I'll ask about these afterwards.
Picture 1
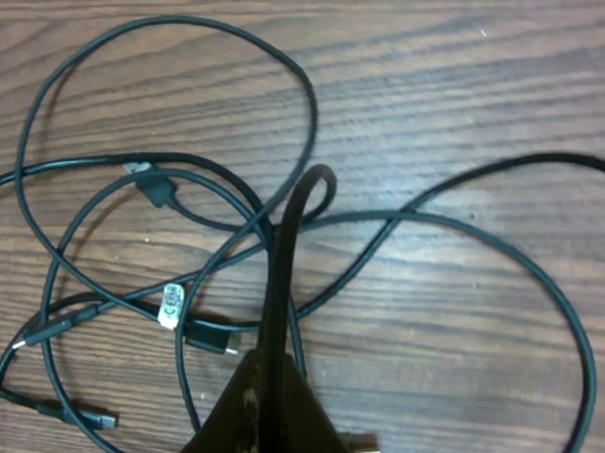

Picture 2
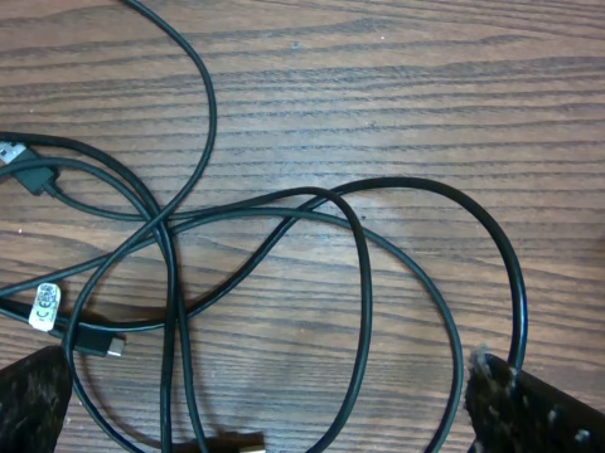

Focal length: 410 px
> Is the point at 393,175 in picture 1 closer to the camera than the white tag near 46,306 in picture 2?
No
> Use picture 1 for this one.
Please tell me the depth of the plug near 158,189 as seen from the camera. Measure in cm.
21.2
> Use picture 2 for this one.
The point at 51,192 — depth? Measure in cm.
18.7
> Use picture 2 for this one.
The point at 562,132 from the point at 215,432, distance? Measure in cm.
23.9
